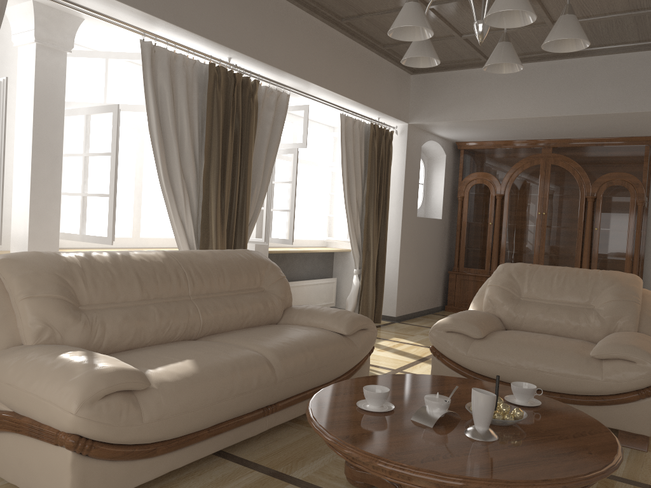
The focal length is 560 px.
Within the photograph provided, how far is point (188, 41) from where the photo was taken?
12.8 ft

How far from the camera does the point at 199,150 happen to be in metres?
4.07

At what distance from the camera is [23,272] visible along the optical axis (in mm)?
2381

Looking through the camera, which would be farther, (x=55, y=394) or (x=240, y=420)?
(x=240, y=420)

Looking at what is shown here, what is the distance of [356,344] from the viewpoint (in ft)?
11.1

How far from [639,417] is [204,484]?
89.6 inches

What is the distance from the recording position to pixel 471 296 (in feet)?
24.6

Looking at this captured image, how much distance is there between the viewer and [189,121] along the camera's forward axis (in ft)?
13.0

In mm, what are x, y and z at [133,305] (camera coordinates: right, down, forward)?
(-925, 296, 2721)

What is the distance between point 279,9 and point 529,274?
9.07 ft

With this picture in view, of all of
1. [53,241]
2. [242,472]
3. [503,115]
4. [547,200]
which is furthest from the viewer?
[547,200]

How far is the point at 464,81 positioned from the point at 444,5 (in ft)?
5.74

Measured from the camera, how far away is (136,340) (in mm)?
2652

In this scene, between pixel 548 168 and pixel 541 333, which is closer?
pixel 541 333

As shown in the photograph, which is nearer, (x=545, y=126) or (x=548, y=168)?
(x=545, y=126)

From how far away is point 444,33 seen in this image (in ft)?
17.0

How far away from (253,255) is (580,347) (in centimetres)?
205

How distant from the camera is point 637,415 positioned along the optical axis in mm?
3004

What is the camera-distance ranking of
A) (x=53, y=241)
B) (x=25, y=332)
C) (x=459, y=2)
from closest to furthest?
(x=25, y=332)
(x=53, y=241)
(x=459, y=2)

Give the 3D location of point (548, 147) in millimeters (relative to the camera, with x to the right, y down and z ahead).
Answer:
(2768, -1196, 7003)

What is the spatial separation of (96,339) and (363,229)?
13.3 feet

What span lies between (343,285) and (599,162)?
338cm

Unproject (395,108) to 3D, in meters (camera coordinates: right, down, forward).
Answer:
(0.77, -1.48, 6.19)
